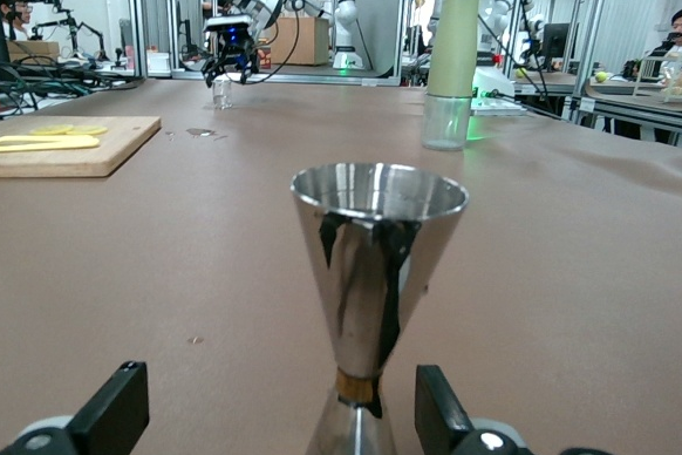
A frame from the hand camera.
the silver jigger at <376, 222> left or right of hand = right
